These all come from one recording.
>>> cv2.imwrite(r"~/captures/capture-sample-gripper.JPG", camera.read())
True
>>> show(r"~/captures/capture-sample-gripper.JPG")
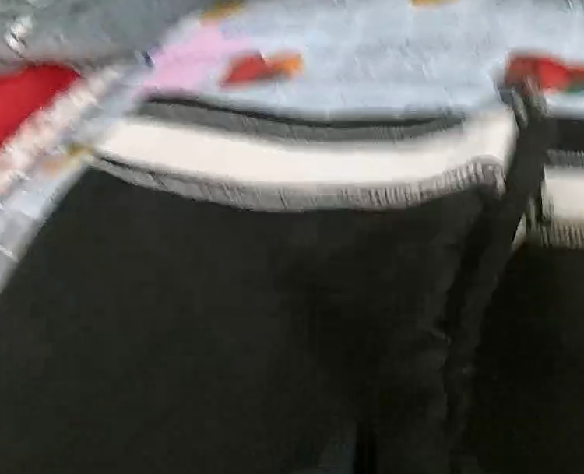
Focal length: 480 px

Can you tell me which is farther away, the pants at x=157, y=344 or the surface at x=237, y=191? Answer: the surface at x=237, y=191
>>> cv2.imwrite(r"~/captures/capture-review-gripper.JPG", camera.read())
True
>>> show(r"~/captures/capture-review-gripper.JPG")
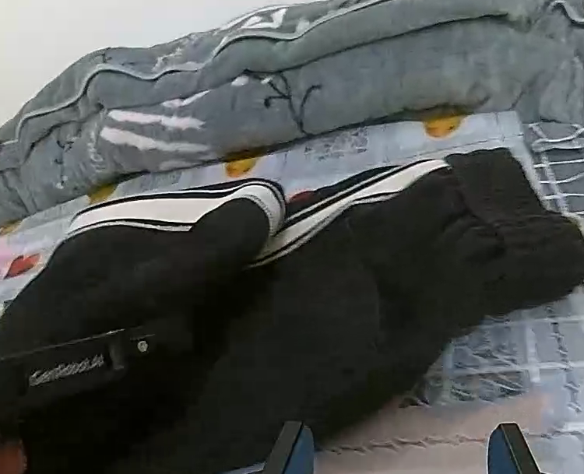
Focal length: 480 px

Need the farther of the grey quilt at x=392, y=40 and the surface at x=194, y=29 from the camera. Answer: the surface at x=194, y=29
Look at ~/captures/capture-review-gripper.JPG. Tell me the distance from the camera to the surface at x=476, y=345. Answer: approx. 0.229 meters
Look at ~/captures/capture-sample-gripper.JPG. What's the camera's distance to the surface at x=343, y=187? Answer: approx. 0.184 meters
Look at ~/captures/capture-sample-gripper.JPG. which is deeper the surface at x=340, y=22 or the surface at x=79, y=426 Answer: the surface at x=340, y=22
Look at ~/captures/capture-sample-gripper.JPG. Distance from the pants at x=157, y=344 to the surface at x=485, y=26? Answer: approx. 0.298 meters
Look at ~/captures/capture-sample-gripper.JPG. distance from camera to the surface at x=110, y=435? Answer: approx. 0.157 meters
